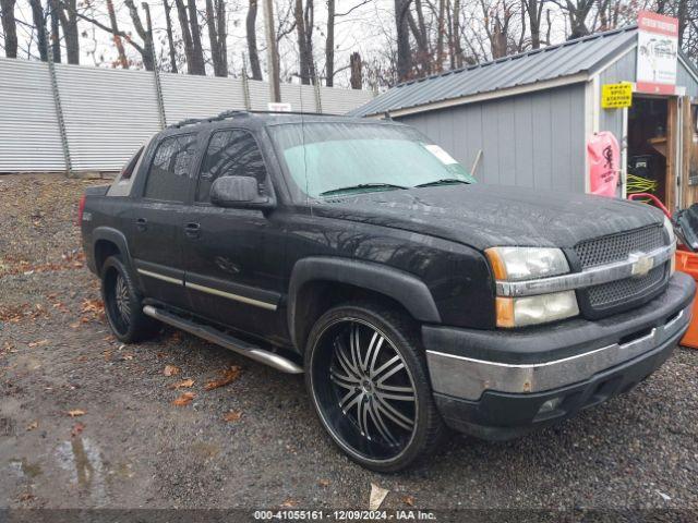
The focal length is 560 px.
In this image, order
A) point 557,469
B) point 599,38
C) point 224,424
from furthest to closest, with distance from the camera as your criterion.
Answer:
point 599,38 → point 224,424 → point 557,469

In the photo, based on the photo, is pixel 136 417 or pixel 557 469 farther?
pixel 136 417

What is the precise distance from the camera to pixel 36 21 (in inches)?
736

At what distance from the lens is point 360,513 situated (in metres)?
2.66

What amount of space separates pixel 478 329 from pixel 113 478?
2.14m

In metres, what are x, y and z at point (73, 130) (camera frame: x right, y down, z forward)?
(-6.19, -2.96, 12.61)

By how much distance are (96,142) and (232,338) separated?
1089 cm

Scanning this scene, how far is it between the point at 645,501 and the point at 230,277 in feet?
8.61

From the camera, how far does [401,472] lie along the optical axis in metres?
2.91

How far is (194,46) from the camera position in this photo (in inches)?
952

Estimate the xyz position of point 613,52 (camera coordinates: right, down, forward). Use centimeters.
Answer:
(344, -272, 730)

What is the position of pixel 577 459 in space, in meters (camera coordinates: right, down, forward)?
(1.22, 1.06, 3.00)

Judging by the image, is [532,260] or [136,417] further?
[136,417]

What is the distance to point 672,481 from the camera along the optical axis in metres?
2.78

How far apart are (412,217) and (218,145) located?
187 cm

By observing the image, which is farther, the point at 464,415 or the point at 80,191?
the point at 80,191

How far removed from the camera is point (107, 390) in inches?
167

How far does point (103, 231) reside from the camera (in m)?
5.23

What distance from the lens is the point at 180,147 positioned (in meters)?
4.41

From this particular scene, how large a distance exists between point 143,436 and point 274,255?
1.43m

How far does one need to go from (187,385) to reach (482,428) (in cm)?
255

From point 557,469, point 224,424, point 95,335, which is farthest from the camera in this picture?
point 95,335

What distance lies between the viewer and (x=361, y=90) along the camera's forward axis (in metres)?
18.2
